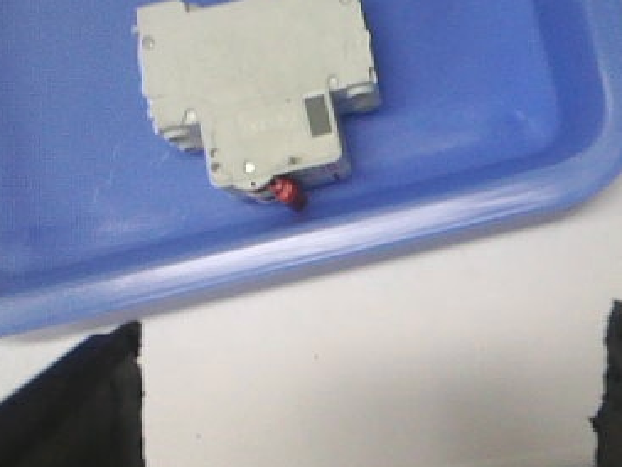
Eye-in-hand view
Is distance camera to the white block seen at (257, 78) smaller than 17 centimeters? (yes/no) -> no
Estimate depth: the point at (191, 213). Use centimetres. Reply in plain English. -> That's 30.6 centimeters.
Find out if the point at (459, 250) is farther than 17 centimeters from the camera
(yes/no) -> yes
